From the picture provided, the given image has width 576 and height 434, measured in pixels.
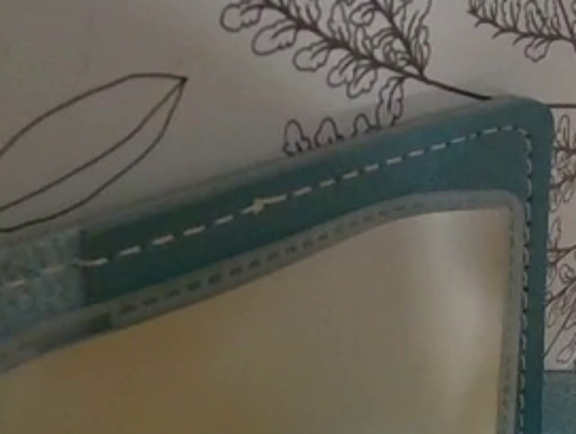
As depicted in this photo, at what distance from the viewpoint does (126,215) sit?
0.07 meters

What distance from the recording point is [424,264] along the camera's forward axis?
89 millimetres

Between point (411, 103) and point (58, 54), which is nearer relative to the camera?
point (58, 54)

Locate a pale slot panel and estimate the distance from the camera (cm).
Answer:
(256,398), 8.1 cm

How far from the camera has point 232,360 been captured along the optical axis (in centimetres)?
7.8

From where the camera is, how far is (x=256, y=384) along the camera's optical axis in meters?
0.08

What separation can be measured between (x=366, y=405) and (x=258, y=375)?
0.052 feet

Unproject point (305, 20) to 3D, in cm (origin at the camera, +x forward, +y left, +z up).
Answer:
(7.7, -0.2, 1.8)

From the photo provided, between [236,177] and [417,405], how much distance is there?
3.6cm

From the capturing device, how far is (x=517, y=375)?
105 mm

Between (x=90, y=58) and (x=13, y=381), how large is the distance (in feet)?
0.09

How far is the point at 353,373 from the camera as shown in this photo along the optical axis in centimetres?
8.7

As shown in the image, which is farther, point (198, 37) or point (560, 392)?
point (560, 392)

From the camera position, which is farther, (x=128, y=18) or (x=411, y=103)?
(x=411, y=103)

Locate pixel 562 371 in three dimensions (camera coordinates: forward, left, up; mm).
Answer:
(121, -41, -23)

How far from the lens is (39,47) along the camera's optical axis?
2.51 inches

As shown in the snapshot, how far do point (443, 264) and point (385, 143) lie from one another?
0.02 m

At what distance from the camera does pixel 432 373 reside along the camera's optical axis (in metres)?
0.09
